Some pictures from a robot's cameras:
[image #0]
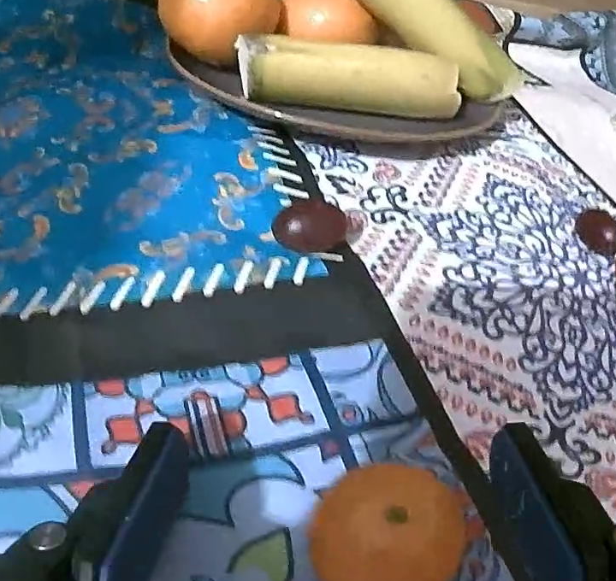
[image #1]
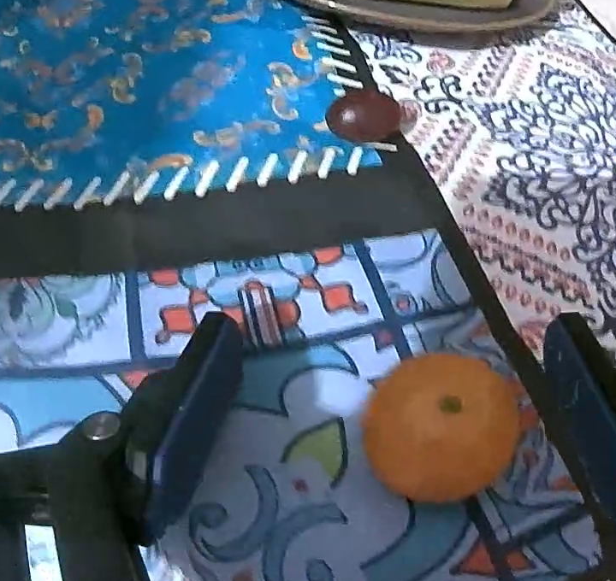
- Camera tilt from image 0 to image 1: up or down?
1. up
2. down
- 2
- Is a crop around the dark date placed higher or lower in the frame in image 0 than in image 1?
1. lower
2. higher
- 1
